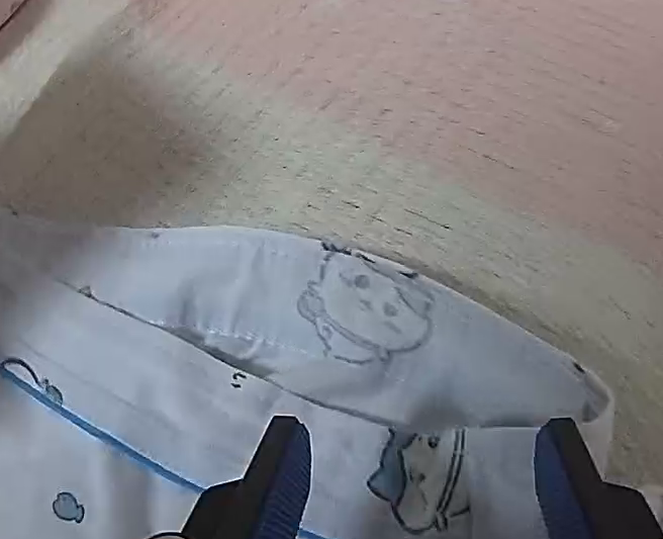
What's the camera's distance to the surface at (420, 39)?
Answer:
213 millimeters
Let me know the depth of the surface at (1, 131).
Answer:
231 millimeters
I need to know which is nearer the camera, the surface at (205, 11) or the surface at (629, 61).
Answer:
the surface at (629, 61)
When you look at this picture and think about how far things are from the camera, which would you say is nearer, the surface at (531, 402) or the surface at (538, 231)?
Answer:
the surface at (531, 402)
